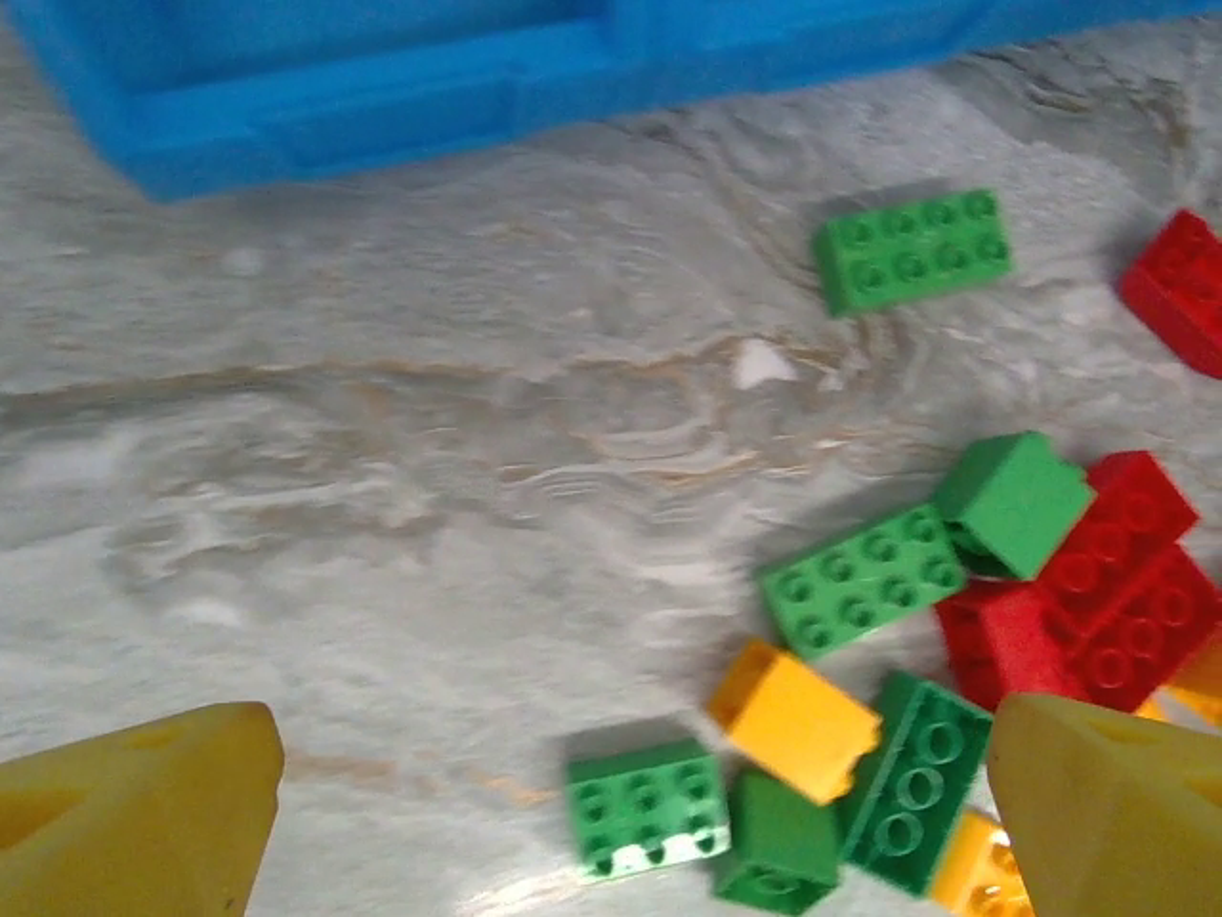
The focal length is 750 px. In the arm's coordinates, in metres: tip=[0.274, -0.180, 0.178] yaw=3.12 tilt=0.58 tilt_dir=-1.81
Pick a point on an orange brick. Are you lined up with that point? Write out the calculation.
Orange brick: at (787, 717)
Where the gripper would land: (563, 618)
Offset right in the picture: about 0.067 m
Offset up in the picture: about -0.028 m
Picture right, in the arm's axes = (cos(yaw), sin(yaw)) = (cos(3.12), sin(3.12)) = (-1.000, 0.022)
Picture up, in the arm's axes = (-sin(yaw), cos(yaw)) = (-0.022, -1.000)
Move = offset right * picture right + offset up * picture up = 0.067 * (-1.000, 0.022) + (-0.028) * (-0.022, -1.000) = (-0.066, 0.029) m
Target = tip + move = (0.274, -0.180) + (-0.066, 0.029) = (0.208, -0.151) m
Length of the move = sqrt((-0.066)^2 + 0.029^2) = 0.072 m
Lined up (within 0.02 m)? 0.072 >= 0.02, so no
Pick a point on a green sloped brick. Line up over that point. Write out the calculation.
Green sloped brick: at (646, 810)
Where the gripper would land: (563, 618)
Offset right in the picture: about 0.025 m
Offset up in the picture: about -0.057 m
Picture right, in the arm's axes = (cos(yaw), sin(yaw)) = (cos(3.12), sin(3.12)) = (-1.000, 0.022)
Picture up, in the arm's axes = (-sin(yaw), cos(yaw)) = (-0.022, -1.000)
Move = offset right * picture right + offset up * picture up = 0.025 * (-1.000, 0.022) + (-0.057) * (-0.022, -1.000) = (-0.024, 0.058) m
Target = tip + move = (0.274, -0.180) + (-0.024, 0.058) = (0.250, -0.122) m
Length of the move = sqrt((-0.024)^2 + 0.058^2) = 0.063 m
Already lined up (within 0.02 m)? 0.063 >= 0.02, so no
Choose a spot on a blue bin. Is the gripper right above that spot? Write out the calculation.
Blue bin: at (205, 96)
Where the gripper would land: (563, 618)
Offset right in the picture: about -0.100 m
Offset up in the picture: about 0.142 m
Picture right, in the arm's axes = (cos(yaw), sin(yaw)) = (cos(3.12), sin(3.12)) = (-1.000, 0.022)
Picture up, in the arm's axes = (-sin(yaw), cos(yaw)) = (-0.022, -1.000)
Move = offset right * picture right + offset up * picture up = -0.100 * (-1.000, 0.022) + 0.142 * (-0.022, -1.000) = (0.097, -0.144) m
Target = tip + move = (0.274, -0.180) + (0.097, -0.144) = (0.371, -0.324) m
Length of the move = sqrt(0.097^2 + (-0.144)^2) = 0.174 m
Lined up (within 0.02 m)? 0.174 >= 0.02, so no
